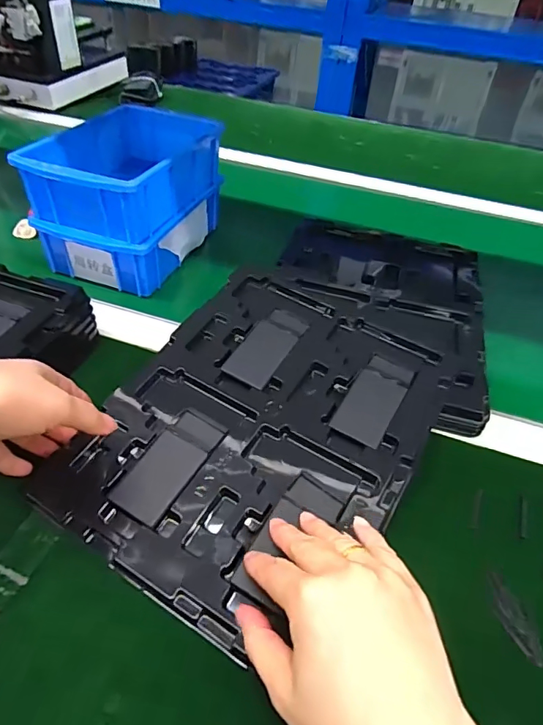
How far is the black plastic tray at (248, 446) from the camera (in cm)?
36.7
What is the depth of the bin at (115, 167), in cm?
50.8
